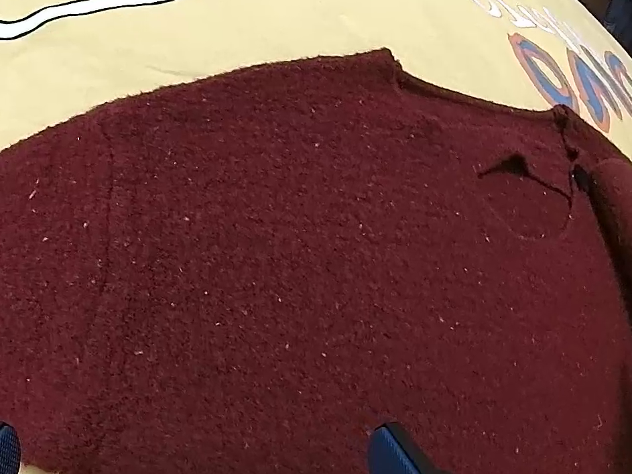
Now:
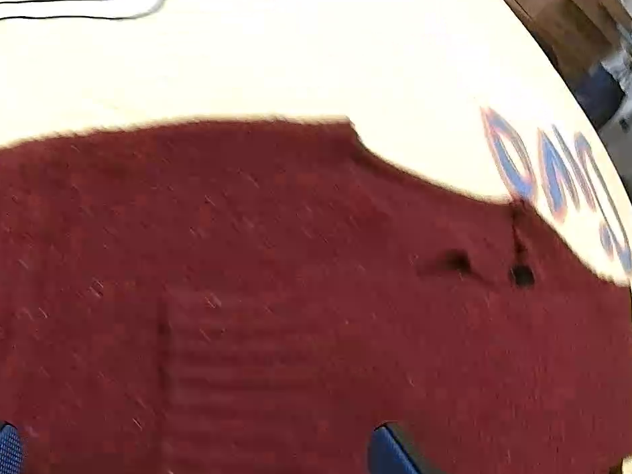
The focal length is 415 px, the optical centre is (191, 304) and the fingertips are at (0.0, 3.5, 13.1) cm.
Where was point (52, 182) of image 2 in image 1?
[131, 133]
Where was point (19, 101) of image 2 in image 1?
[86, 80]
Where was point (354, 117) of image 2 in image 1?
[392, 49]
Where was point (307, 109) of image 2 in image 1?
[349, 50]
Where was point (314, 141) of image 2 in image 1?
[359, 71]
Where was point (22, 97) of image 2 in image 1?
[88, 77]
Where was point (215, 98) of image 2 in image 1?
[264, 50]
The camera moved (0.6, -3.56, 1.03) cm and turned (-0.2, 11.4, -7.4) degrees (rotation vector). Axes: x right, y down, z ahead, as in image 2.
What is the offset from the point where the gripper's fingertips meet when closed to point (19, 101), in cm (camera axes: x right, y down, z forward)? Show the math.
Same point in image 1: (86, 80)
Lens distortion: too large to triangulate
Estimated depth ~ 20.0 cm
Right of the camera ~ -9.7 cm
Down from the camera ~ -11.5 cm
Offset = (right, down, depth) - fingertips = (-9.7, -11.5, 20.0) - (0.0, 3.5, 13.1) = (-9.7, -15.0, 6.9) cm
Would the fingertips close on that exact spot? no
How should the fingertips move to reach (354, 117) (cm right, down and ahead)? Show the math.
Same point in image 1: (392, 49)
Lens distortion: too large to triangulate
Estimated depth ~ 23.4 cm
Right of the camera ~ 10.5 cm
Down from the camera ~ -12.1 cm
Offset = (right, down, depth) - fingertips = (10.5, -12.1, 23.4) - (0.0, 3.5, 13.1) = (10.5, -15.6, 10.3) cm
Would the fingertips close on that exact spot? no
